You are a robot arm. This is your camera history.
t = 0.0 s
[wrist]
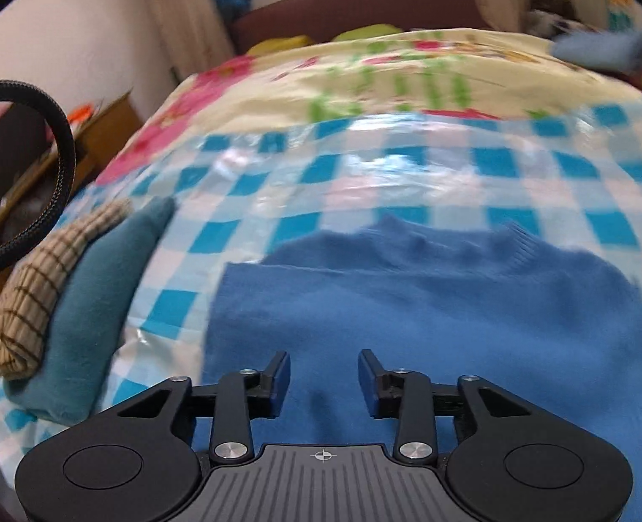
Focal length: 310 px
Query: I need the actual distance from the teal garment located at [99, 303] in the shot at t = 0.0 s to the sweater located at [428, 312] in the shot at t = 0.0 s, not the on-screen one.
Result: about 31.7 centimeters
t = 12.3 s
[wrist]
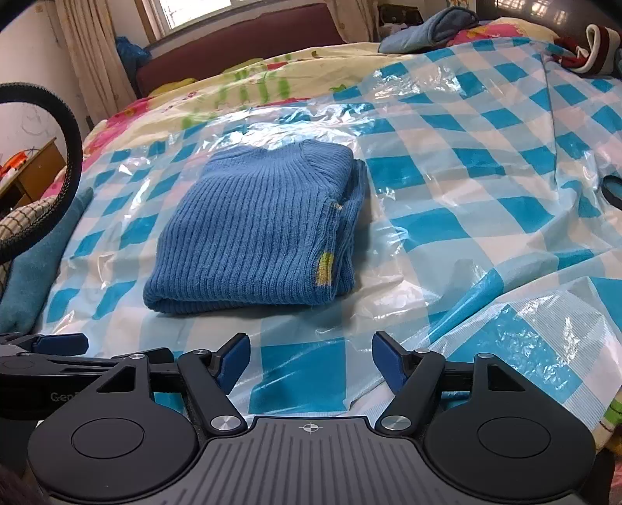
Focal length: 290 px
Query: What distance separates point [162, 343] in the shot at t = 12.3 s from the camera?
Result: about 19.1 centimeters
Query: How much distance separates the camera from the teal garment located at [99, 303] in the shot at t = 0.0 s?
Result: about 27.3 centimeters
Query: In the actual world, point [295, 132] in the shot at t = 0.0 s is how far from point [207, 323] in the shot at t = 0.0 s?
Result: about 35.1 centimeters
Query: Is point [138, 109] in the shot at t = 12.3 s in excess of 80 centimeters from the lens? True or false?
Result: true
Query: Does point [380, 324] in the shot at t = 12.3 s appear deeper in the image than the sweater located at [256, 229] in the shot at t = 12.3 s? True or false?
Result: false
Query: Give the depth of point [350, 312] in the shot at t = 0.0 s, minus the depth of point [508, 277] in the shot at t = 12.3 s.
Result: 8.1 centimeters
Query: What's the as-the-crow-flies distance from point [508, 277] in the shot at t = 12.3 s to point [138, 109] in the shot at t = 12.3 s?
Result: about 145.8 centimeters
